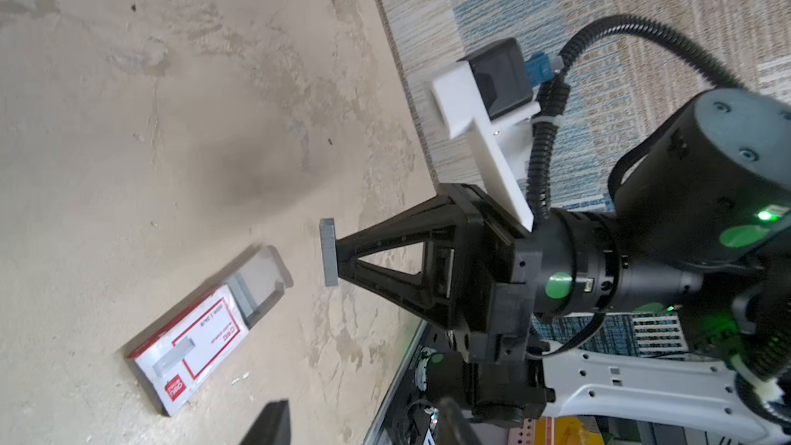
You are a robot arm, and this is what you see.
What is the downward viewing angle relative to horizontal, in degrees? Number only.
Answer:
27
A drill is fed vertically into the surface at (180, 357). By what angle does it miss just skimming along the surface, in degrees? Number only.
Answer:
88
